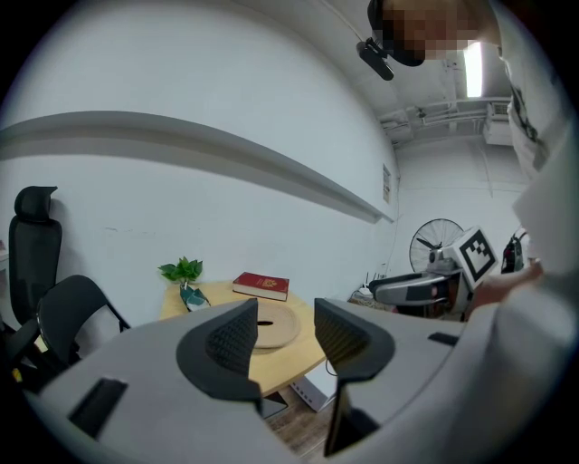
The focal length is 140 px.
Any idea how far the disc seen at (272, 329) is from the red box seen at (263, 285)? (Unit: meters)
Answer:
0.318
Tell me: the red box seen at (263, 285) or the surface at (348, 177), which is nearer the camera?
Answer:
red box seen at (263, 285)
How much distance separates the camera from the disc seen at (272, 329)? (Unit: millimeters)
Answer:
353
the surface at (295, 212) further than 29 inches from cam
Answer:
Yes
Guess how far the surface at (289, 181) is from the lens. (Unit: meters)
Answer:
0.942
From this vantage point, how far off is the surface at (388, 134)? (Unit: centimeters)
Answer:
199.5
